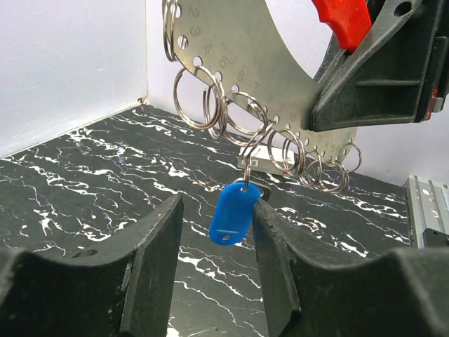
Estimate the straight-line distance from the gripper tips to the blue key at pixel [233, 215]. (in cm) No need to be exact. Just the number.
1

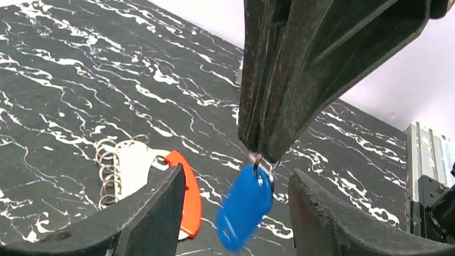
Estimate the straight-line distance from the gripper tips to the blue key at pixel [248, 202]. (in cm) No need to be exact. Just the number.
2

